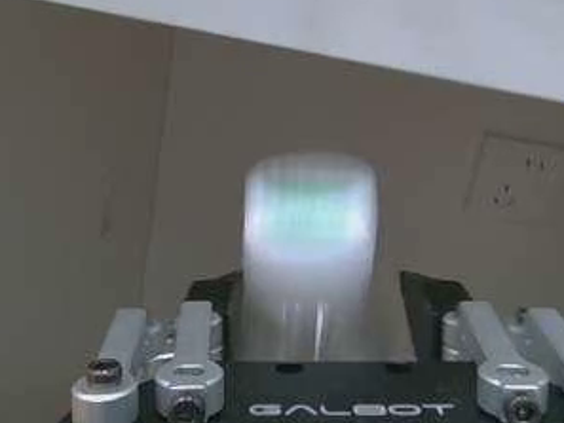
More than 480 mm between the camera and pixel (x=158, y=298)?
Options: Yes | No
Yes

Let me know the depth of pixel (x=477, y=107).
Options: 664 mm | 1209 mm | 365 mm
664 mm

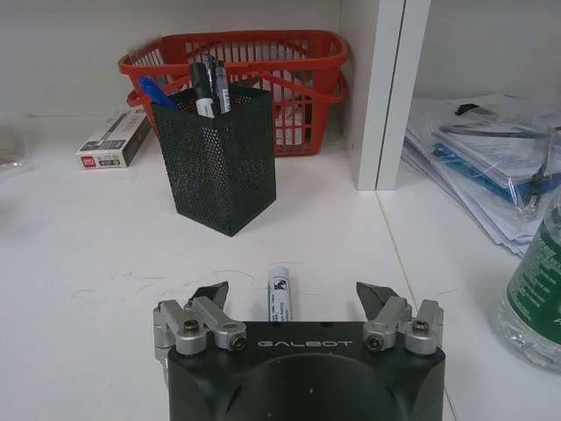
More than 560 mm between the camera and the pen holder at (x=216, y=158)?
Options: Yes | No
No

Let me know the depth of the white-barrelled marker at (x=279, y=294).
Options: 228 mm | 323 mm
228 mm

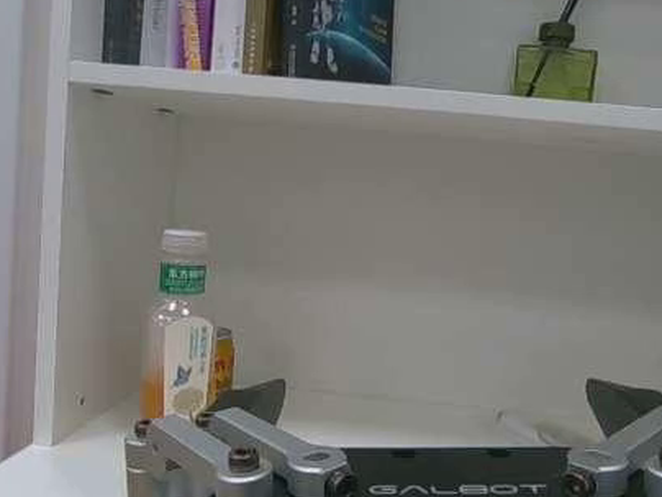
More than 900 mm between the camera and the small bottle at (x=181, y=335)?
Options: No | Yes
No

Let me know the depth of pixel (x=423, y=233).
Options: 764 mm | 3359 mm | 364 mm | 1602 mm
764 mm

